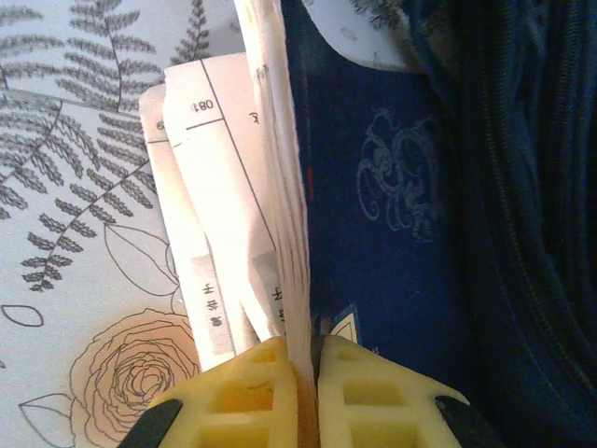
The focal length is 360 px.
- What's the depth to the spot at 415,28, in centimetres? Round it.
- 15 cm.
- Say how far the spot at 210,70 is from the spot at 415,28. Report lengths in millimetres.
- 95 mm.
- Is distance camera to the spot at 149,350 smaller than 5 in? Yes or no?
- Yes.
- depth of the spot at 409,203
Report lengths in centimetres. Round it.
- 13 cm.
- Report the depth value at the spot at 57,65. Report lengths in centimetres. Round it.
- 9 cm.
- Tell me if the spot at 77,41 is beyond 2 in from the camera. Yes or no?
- Yes.
